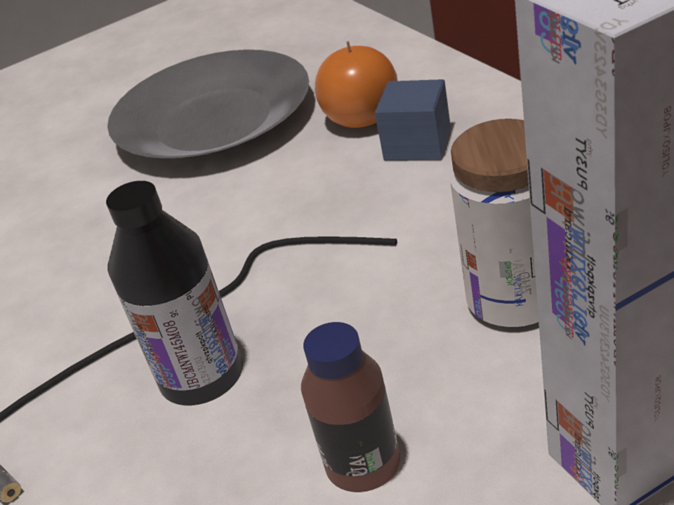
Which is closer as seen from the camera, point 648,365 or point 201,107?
point 648,365

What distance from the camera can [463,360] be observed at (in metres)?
0.612

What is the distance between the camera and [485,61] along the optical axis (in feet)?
4.455

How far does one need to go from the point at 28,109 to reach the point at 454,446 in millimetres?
660

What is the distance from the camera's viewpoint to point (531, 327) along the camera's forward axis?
624 millimetres

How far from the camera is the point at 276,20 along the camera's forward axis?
1.070 m

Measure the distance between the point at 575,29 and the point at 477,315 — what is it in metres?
0.310

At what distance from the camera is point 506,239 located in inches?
22.57

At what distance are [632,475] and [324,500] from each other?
17.1 cm

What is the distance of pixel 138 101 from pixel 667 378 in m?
0.635

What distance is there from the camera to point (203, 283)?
584mm

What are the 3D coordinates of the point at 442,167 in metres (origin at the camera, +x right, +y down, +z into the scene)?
(0.087, -0.070, 0.785)

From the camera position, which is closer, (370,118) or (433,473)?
(433,473)

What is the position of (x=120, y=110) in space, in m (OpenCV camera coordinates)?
(-0.210, -0.138, 0.922)

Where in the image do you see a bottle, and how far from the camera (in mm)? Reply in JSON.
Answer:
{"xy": [170, 298], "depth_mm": 569}

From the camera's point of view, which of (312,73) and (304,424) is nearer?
(304,424)

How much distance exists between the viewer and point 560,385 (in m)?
0.489

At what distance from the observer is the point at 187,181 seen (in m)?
0.842
